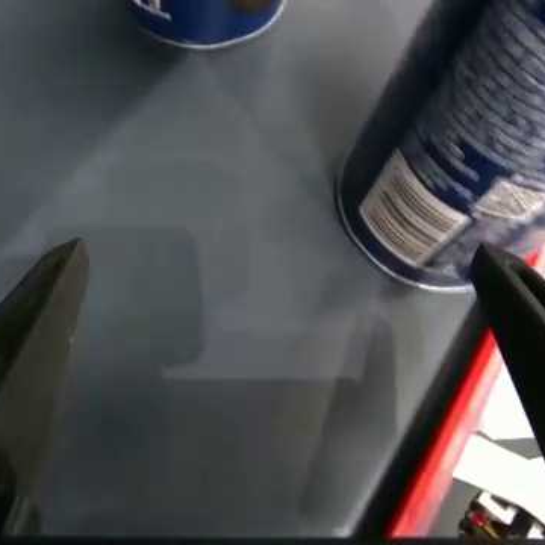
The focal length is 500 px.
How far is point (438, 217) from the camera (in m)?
0.13
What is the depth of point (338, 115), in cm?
18.1
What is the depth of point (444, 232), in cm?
13.1
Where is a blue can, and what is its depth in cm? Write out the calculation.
Location: (194, 23)
Edge pixels: (140, 24), (270, 24)
Size in pixels = 270 - 140 = 130 px
Actual size: about 4.9 cm
Distance from the camera = focal length * actual size / size in pixels = 500 * 4.9 / 130 = 18.8 cm
